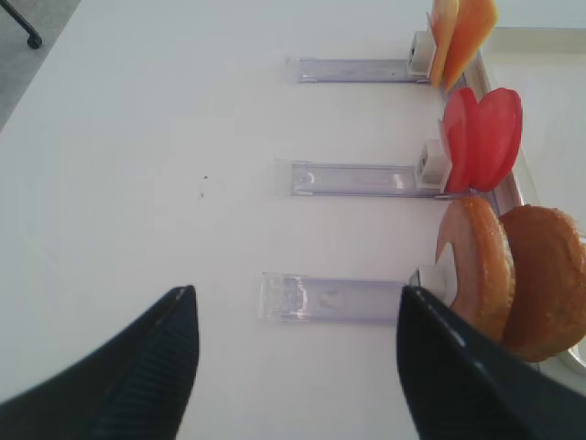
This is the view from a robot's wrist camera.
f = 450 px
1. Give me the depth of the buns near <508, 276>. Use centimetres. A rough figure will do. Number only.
24
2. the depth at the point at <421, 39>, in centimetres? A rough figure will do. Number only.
44
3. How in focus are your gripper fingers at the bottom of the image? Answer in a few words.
Blurry and out of focus.
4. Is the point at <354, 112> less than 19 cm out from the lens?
no
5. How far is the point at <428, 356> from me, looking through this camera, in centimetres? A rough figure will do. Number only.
10
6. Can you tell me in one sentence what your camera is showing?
A white surface holds three parallel clear strips, each with a small white block at its right end next to colourful rounded pieces in orange, red and brown, and my dark gripper fingers are at the bottom.
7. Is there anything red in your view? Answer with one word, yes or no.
Yes
